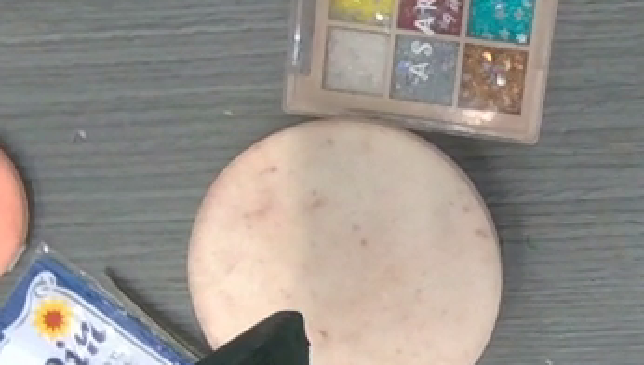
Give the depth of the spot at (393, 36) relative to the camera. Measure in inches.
The spot at (393, 36) sits about 8.9in away.

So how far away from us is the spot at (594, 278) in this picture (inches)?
It's 8.8in away.

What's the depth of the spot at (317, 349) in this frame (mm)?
234mm from the camera.

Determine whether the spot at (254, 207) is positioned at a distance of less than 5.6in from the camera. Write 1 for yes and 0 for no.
0

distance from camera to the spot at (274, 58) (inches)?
Approximately 9.5in.

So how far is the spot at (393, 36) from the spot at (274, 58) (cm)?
3.6cm or so.

